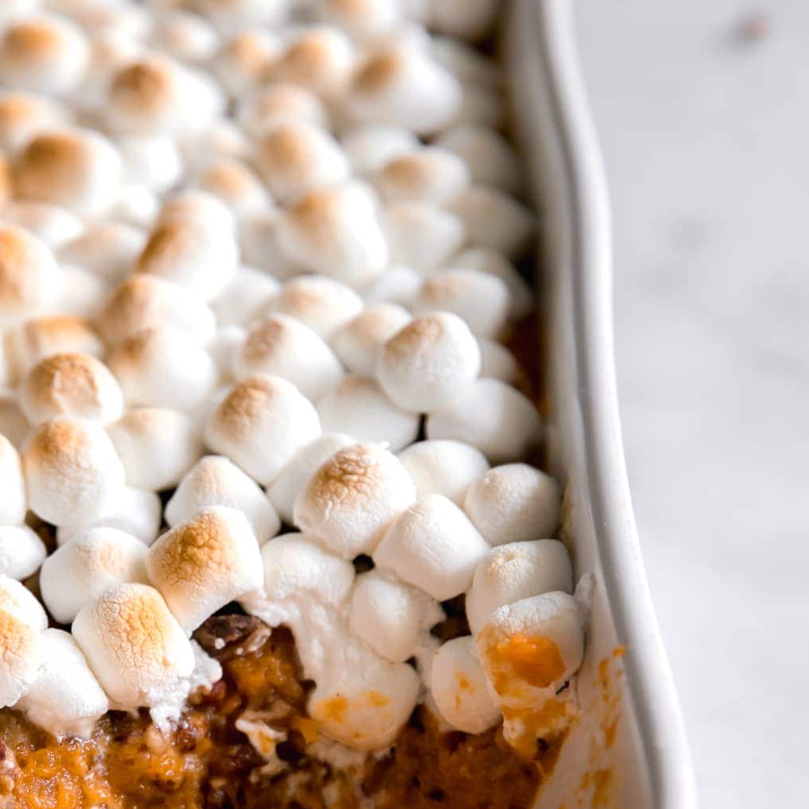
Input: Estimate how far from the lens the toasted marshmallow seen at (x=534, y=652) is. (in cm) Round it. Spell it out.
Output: thirty-three centimetres
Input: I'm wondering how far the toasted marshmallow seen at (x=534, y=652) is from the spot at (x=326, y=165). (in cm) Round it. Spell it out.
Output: ten centimetres
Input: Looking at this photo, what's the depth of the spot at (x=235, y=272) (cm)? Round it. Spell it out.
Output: thirty-nine centimetres
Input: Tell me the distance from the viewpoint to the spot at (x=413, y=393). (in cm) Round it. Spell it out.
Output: thirty-six centimetres
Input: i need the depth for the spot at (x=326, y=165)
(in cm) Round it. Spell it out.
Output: forty centimetres
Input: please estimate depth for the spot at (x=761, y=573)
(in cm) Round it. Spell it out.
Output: forty-two centimetres
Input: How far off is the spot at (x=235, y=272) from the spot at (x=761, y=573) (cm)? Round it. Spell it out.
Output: nine centimetres
